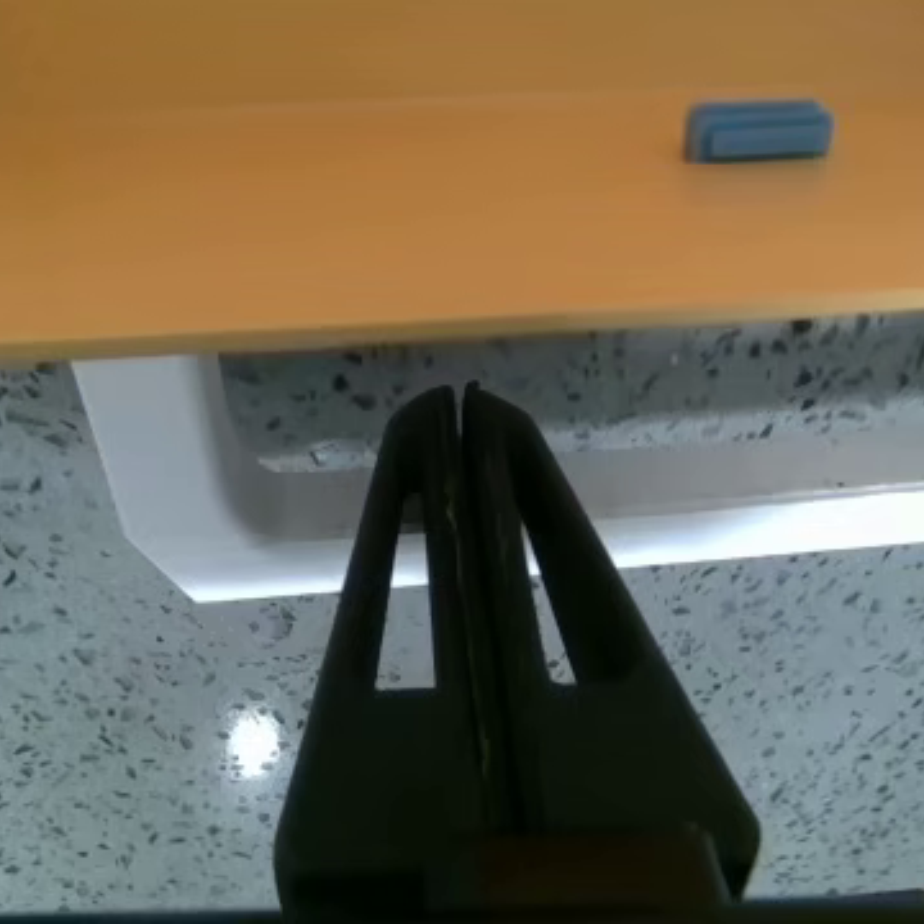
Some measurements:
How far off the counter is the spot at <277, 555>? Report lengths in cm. 1.9 cm
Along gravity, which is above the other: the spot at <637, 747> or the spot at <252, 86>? The spot at <637, 747>
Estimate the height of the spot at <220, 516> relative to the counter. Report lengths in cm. 1.9 cm
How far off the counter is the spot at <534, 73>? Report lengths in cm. 0.0 cm
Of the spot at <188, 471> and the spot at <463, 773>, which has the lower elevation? The spot at <188, 471>
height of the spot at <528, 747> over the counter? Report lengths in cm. 7.8 cm
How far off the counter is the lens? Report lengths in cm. 12.2 cm
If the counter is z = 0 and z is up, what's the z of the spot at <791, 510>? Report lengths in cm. 1.6 cm
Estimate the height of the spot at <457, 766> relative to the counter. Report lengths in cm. 7.8 cm
